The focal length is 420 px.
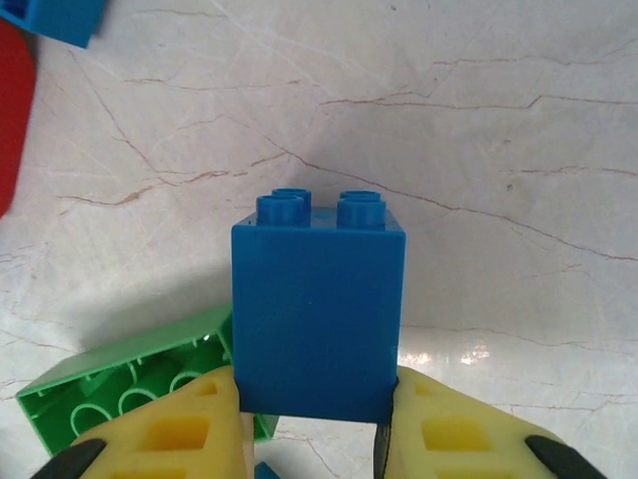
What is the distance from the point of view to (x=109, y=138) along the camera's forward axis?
0.368ft

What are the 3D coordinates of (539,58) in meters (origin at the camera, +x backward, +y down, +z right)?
(-0.096, -0.042, 0.051)

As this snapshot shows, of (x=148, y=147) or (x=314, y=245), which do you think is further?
(x=148, y=147)

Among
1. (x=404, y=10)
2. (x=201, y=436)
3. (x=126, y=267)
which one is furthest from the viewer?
(x=126, y=267)

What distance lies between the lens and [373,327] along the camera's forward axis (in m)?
0.076

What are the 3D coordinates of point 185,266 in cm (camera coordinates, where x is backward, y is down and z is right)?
(-11.8, 0.8, -3.9)

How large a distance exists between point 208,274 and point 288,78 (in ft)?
0.190

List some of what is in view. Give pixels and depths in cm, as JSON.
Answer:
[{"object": "upright blue brick", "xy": [317, 305], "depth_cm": 7.6}]

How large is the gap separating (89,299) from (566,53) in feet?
0.472

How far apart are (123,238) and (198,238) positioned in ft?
0.076

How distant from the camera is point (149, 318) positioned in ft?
0.406

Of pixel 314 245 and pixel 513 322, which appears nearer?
pixel 314 245

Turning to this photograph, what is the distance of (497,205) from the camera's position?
0.104 metres

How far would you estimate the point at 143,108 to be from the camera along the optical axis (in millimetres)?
109

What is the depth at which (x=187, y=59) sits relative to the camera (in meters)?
0.105

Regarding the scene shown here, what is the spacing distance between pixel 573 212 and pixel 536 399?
5.2cm

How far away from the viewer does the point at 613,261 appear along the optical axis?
10.4 centimetres

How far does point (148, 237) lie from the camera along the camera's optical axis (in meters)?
0.118
